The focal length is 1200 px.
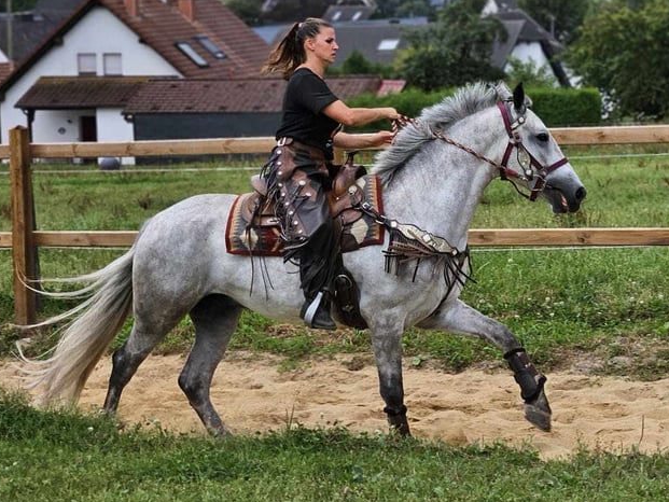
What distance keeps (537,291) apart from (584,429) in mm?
2951

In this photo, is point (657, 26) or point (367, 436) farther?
point (657, 26)

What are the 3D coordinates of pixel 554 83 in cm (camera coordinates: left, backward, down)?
(-932, -5088, -710)

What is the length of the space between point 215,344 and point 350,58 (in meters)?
49.1

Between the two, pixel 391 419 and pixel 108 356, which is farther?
pixel 108 356

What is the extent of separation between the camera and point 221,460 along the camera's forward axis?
612cm

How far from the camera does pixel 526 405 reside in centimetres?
701

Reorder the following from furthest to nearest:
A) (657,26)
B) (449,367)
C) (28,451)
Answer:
(657,26)
(449,367)
(28,451)

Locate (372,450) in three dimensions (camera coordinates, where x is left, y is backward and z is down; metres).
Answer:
(-0.20, -6.34, 1.05)

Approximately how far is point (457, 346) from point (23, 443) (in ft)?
12.6

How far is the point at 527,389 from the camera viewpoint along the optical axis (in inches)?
273

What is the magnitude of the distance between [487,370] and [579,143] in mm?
1925

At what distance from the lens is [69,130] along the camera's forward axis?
2021 inches

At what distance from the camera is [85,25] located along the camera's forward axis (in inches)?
2040

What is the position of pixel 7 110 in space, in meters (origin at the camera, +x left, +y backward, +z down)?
(14.14, -52.03, -6.07)

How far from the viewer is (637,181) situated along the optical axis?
1576 cm

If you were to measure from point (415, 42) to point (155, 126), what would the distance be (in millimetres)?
13334

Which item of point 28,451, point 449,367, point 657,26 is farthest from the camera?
point 657,26

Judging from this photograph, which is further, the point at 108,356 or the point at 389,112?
the point at 108,356

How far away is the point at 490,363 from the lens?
9109mm

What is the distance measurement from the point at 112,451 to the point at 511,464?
6.91 feet

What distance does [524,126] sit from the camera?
677 cm

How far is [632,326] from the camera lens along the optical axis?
9425 millimetres
